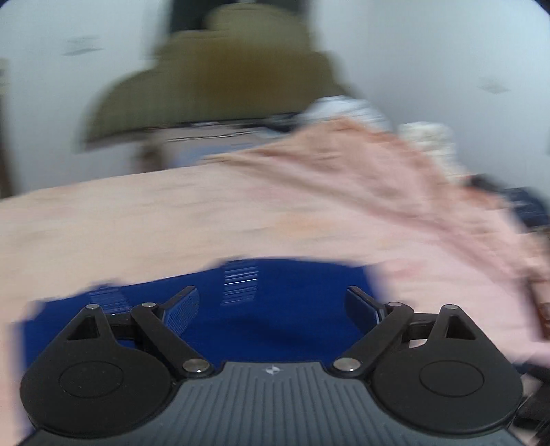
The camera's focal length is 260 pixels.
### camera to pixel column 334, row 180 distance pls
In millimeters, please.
It's 591 mm away.

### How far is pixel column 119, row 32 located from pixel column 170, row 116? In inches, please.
About 23.5 in, straight-line.

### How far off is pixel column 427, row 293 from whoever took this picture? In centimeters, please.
Approximately 32.3 cm.

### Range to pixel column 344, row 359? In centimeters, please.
Roughly 6.2 cm from the viewpoint.

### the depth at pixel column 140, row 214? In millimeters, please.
Around 446 mm.

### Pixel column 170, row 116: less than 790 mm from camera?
No.

